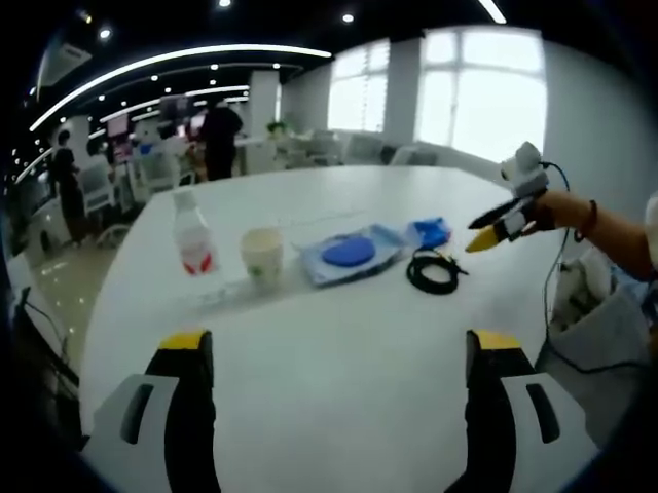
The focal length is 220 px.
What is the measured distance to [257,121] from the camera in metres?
4.53

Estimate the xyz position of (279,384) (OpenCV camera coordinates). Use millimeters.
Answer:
(-64, 157, 196)

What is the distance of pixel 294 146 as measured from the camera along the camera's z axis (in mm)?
3031

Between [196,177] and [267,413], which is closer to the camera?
[267,413]

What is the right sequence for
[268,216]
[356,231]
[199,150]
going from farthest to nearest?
1. [199,150]
2. [268,216]
3. [356,231]

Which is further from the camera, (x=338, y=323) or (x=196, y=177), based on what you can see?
(x=196, y=177)

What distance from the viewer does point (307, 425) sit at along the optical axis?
0.516ft

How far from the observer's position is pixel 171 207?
601mm

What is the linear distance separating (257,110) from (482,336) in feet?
19.08

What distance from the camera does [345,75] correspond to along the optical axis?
3344 millimetres

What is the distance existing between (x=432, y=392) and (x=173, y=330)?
0.35 metres

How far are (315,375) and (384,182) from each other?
0.91 m

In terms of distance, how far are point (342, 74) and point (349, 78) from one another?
0.845 feet

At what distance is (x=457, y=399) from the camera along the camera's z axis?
0.18 m

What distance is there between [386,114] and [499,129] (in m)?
1.75

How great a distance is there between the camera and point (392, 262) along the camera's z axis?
1.369 ft

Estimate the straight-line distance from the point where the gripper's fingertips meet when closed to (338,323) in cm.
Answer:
17.1

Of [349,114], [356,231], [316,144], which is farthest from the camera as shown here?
[349,114]

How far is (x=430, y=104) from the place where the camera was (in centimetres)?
222.8

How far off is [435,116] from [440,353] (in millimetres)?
2863

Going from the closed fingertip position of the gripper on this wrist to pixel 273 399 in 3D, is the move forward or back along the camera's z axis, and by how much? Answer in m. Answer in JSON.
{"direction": "forward", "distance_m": 0.055}

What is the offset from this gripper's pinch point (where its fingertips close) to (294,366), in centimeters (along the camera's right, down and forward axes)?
(-4.7, 9.4, 9.6)

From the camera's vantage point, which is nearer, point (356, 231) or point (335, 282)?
point (335, 282)

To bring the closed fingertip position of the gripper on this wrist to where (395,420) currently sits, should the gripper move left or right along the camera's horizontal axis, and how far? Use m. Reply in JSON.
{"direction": "right", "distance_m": 0.062}

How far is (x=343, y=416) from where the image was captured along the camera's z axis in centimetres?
16.9

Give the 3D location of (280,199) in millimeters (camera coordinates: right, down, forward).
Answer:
(-186, -134, 682)

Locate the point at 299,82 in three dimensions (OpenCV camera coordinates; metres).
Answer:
(-1.040, -4.340, 4.764)
